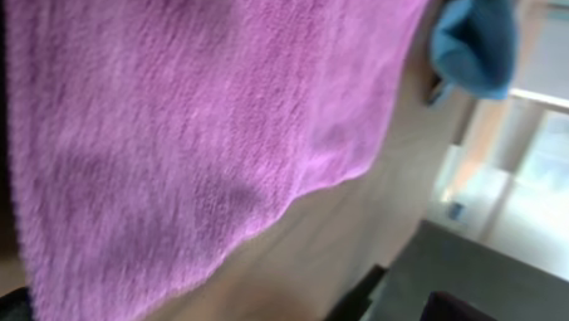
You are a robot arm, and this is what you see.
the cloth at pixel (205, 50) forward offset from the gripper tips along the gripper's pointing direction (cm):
6
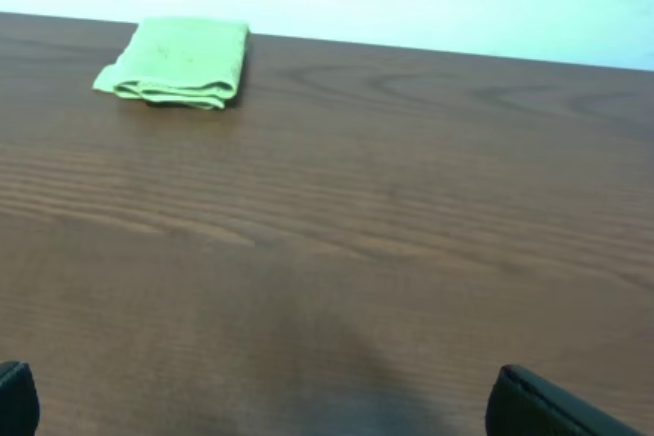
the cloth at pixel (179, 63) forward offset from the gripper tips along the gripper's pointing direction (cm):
40
